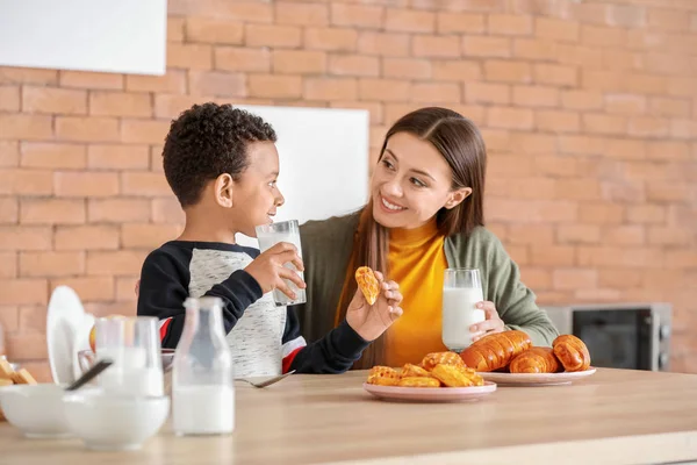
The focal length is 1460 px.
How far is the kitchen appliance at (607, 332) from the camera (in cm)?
421.2
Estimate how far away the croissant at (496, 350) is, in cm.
231.3
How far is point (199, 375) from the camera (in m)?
1.73
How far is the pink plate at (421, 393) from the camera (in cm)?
202.3
